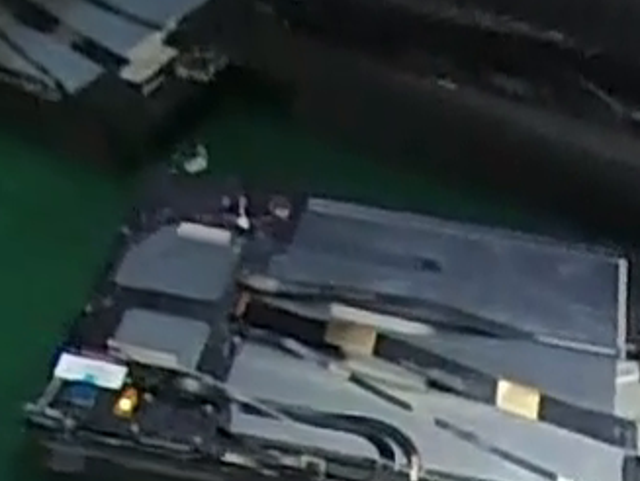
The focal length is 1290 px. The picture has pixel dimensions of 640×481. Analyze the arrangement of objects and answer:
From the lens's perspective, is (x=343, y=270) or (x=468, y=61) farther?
(x=468, y=61)

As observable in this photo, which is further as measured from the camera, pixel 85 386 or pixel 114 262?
pixel 114 262

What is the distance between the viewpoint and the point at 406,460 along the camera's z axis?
1.375ft

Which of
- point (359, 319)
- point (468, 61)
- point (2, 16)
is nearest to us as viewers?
point (359, 319)

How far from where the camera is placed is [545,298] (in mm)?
494

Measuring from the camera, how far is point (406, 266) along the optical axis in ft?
1.64

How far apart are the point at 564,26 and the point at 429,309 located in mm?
137

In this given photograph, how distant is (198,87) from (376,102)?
85 mm

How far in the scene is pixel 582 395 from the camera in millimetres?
452

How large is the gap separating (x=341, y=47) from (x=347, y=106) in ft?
0.09

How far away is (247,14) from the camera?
2.058ft

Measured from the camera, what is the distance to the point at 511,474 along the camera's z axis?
16.46 inches

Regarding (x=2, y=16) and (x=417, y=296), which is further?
(x=2, y=16)

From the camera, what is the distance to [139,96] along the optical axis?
0.59 m

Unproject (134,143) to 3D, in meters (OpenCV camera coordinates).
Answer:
(-0.084, -0.044, 0.585)

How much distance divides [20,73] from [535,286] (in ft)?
0.85

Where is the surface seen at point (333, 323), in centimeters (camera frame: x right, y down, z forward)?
(0.5, 3.0, 47.0)

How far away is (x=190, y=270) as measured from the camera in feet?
1.59

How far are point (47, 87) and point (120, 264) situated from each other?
13.6cm

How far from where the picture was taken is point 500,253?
51.6 centimetres

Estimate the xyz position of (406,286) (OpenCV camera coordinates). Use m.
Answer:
(0.033, 0.018, 0.490)

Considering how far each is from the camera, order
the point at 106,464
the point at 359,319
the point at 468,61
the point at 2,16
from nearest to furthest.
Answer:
1. the point at 106,464
2. the point at 359,319
3. the point at 468,61
4. the point at 2,16

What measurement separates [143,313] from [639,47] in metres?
0.23
